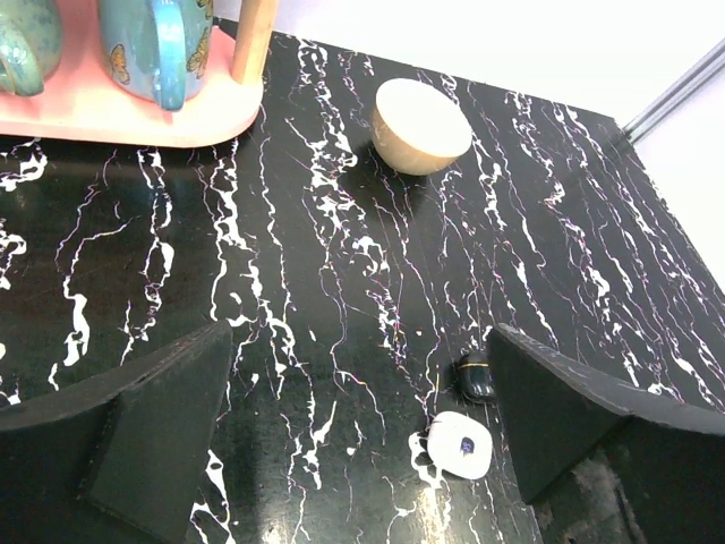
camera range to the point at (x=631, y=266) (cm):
59.4
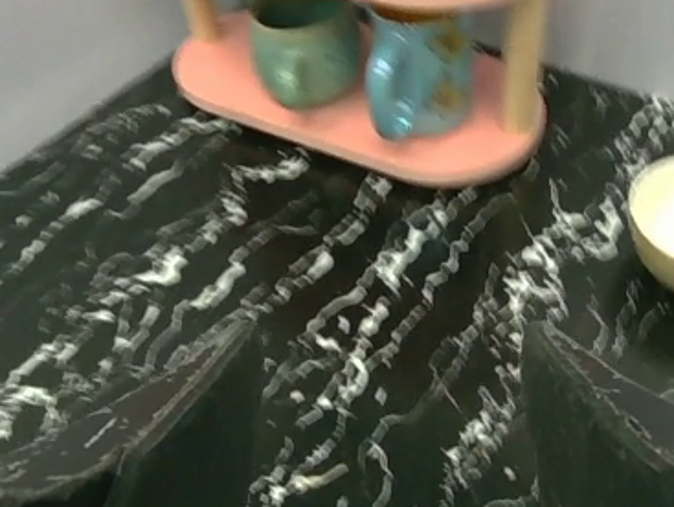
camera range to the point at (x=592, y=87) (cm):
69.7
